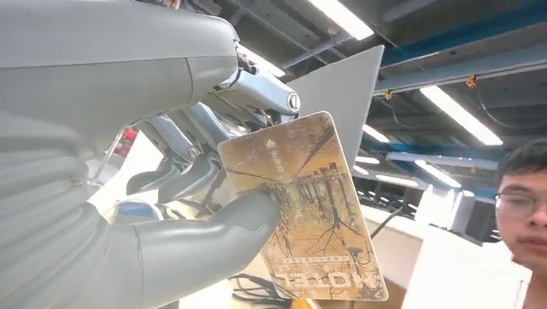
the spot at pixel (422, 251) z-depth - 315 millimetres
